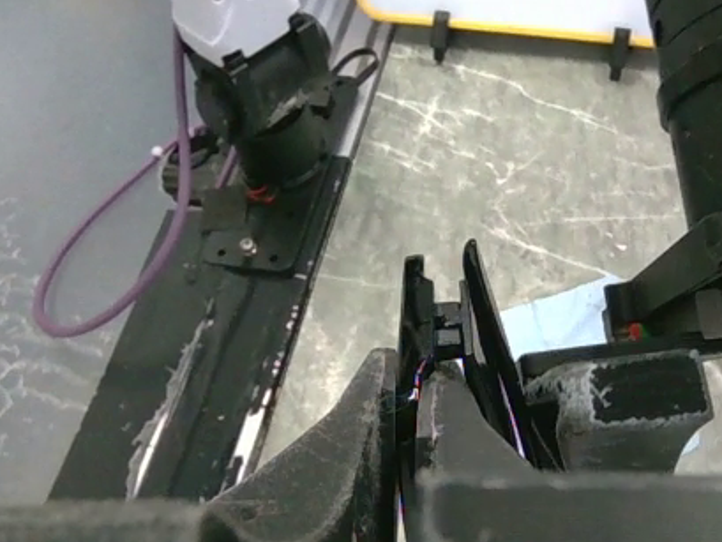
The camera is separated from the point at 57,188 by 64.8 cm.
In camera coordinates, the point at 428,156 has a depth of 60.2 cm.
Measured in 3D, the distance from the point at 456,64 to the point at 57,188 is 34.3 cm.
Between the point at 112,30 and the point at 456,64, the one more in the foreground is the point at 456,64.
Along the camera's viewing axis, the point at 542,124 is 60.0 cm out.
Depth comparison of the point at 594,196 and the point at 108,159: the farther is the point at 108,159.
